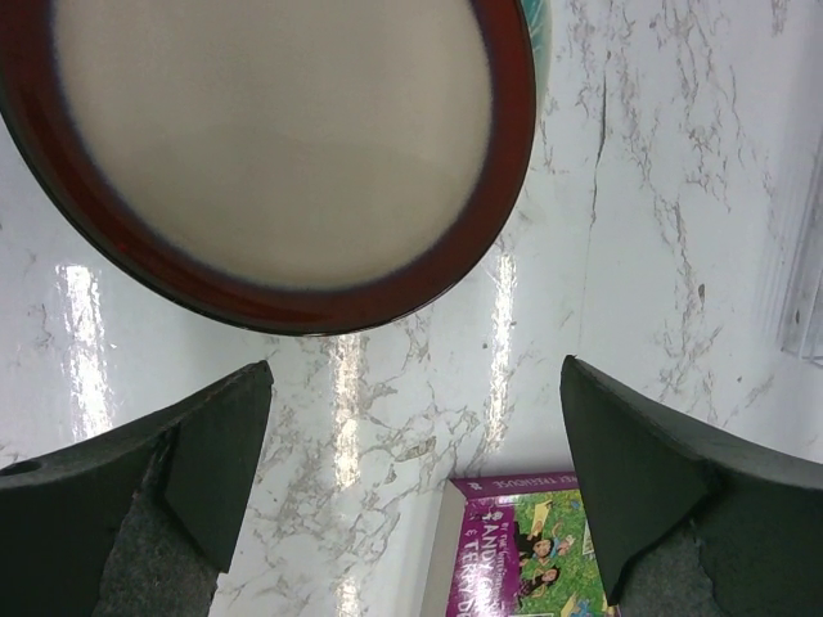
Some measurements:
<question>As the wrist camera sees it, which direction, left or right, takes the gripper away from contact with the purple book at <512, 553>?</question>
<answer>left</answer>
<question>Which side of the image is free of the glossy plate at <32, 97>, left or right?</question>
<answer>right</answer>
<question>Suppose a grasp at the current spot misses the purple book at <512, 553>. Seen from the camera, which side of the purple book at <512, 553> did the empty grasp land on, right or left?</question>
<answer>left</answer>
